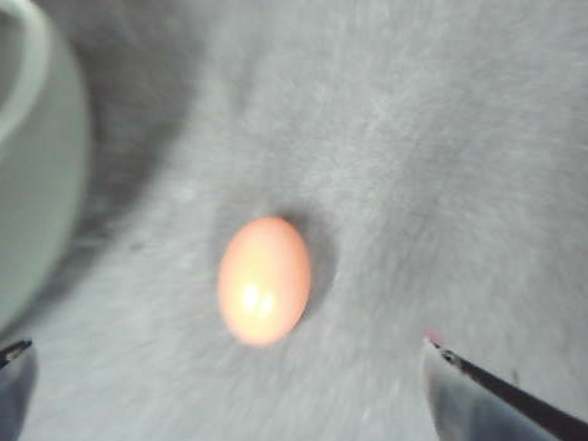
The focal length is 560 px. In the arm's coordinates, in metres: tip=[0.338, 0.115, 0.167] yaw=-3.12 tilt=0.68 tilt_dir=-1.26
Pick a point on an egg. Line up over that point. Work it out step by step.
Egg: at (265, 270)
Where the gripper would land: (306, 382)
Error right in the image ≈ -0.013 m
Error up in the image ≈ 0.047 m
Image right, in the arm's axes = (cos(yaw), sin(yaw)) = (cos(-3.12), sin(-3.12)) = (-1.000, -0.022)
Image up, in the arm's axes = (-sin(yaw), cos(yaw)) = (0.022, -1.000)
Move = error right × image right + error up × image up = -0.013 × (-1.000, -0.022) + 0.047 × (0.022, -1.000) = (0.014, -0.047) m
Target = tip + move = (0.338, 0.115) + (0.014, -0.047) = (0.352, 0.068) m
Length of the move = √(0.014² + (-0.047)²) = 0.049 m
Lined up before moving (within 0.02 m)? 0.049 ≥ 0.02, so no
